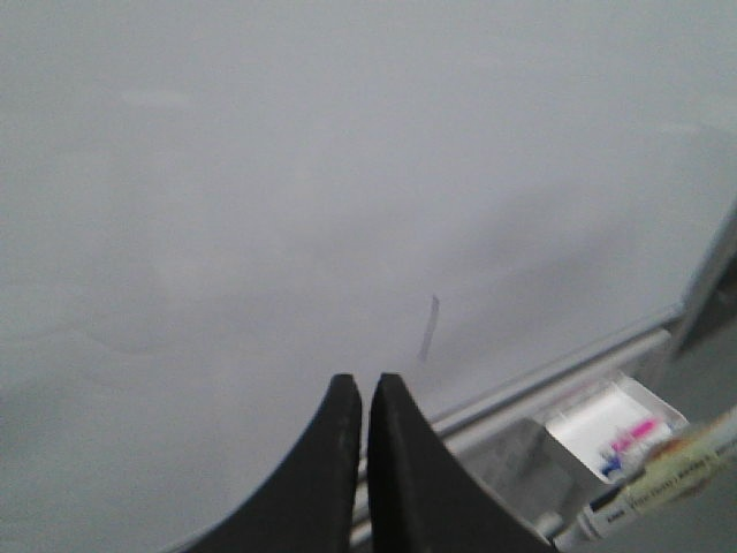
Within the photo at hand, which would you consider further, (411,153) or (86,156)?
(411,153)

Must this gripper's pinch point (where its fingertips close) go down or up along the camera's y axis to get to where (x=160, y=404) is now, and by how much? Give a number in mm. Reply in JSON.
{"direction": "down", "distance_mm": 33}

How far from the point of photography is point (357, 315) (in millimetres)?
303

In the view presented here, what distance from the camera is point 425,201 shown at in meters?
0.293

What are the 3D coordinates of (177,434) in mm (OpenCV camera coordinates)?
(-88, 84, 264)

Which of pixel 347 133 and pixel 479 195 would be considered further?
pixel 479 195

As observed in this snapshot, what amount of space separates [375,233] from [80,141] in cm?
14.1

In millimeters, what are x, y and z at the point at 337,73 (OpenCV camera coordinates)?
(-12, -71, 224)

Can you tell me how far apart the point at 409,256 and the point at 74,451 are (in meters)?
0.178

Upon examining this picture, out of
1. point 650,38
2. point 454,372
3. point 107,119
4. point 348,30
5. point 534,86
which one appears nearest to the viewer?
point 107,119

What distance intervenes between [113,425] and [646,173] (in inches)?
15.73

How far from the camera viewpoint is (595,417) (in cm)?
68.4

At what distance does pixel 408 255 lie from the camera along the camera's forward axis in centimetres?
30.5

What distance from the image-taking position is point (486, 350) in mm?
416

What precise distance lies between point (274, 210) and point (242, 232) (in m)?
0.016

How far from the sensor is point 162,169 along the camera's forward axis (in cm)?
20.0

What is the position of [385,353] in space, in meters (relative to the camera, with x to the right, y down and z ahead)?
(0.010, 0.059, 0.337)

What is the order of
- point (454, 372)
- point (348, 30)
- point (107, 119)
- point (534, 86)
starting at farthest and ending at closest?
point (454, 372) → point (534, 86) → point (348, 30) → point (107, 119)

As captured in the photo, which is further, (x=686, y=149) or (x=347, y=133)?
(x=686, y=149)

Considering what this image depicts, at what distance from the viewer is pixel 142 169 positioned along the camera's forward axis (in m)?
0.195

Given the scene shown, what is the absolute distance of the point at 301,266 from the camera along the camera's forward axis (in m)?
0.260

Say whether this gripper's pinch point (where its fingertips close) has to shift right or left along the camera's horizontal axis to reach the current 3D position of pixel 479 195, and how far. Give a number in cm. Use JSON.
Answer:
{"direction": "right", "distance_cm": 6.2}

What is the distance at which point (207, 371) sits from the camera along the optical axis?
0.256 metres

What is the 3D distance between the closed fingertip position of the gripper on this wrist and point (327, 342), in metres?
0.184

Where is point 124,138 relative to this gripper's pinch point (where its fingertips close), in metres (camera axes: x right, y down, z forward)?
(-0.079, -0.071, 0.071)

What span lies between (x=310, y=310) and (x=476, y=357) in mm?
178

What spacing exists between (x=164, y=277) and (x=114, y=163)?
0.050 meters
